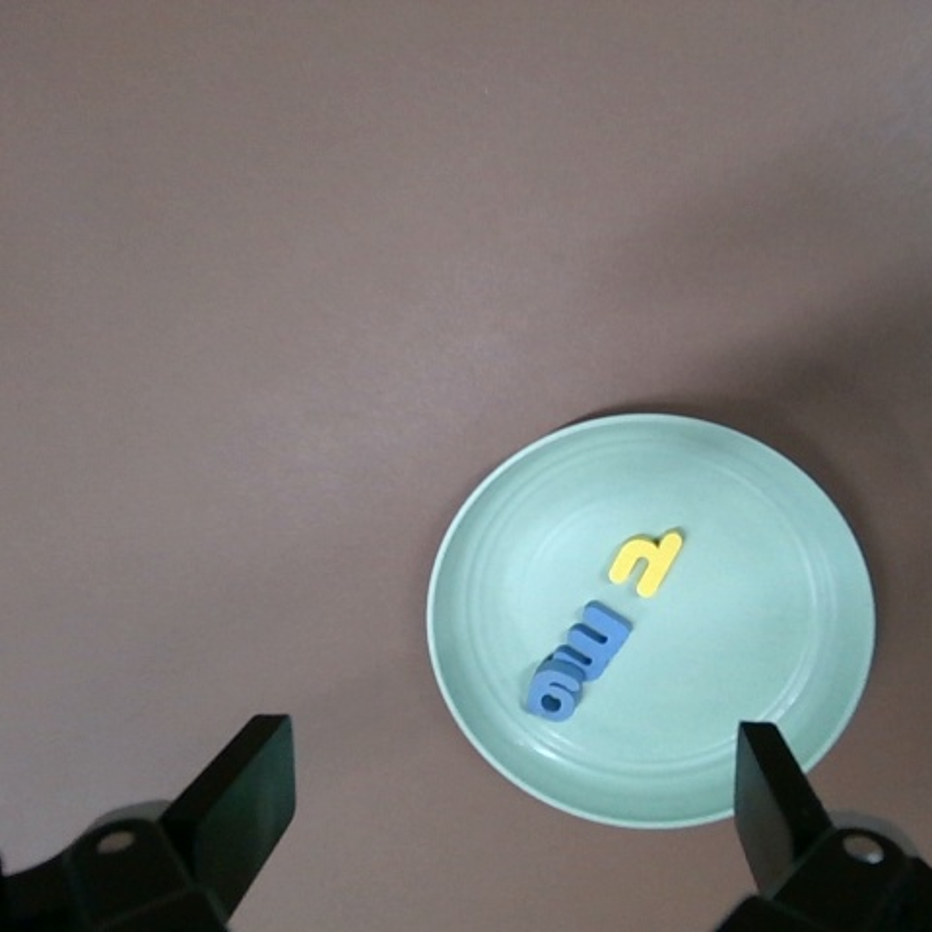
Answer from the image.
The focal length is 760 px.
If this image were displayed mirrored, would the yellow letter show up on the right or left half?

left

If this photo were flipped vertically, which side would the yellow letter be on, left or right?

right

